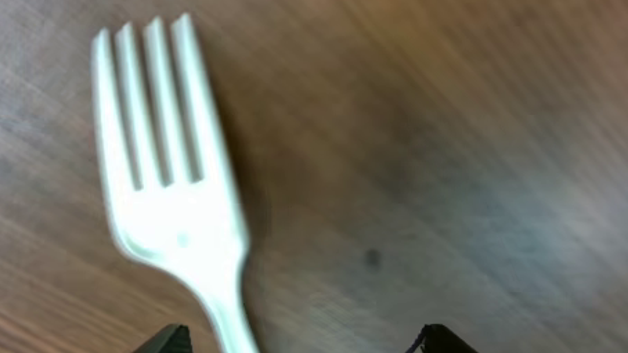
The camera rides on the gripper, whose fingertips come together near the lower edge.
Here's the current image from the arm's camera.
For this frame, decide whether the end effector is aligned with the white fork to within 20 mm.
A. Yes
B. No
=> B
Compute the distance along the gripper's forward axis from the finger tips to the white fork. I need it in mm.
=> 26 mm.
